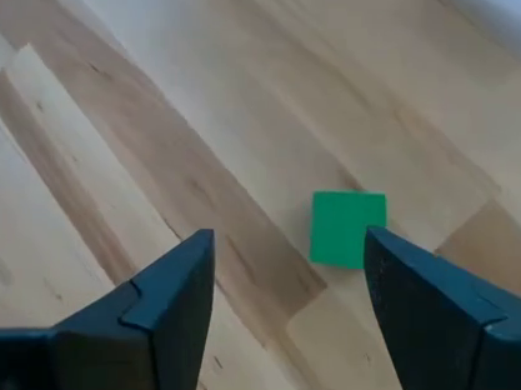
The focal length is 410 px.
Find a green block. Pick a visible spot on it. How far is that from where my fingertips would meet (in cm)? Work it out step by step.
Where the fingertips would meet: pixel (293, 243), depth ~ 10.9 cm
Green block: pixel (349, 210), depth ~ 16.8 cm
Forward = object depth - fingertip depth = 16.8 - 10.9 = 5.9 cm
Right of the fingertips ~ 2.9 cm
Down from the fingertips ~ -0.4 cm
Total distance = sqrt(forward**2 + right**2 + down**2) = sqrt(5.9**2 + 2.9**2 + (-0.4)**2) = 6.6 cm
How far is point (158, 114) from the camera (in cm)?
22.7
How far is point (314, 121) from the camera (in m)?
0.206
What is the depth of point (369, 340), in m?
0.184
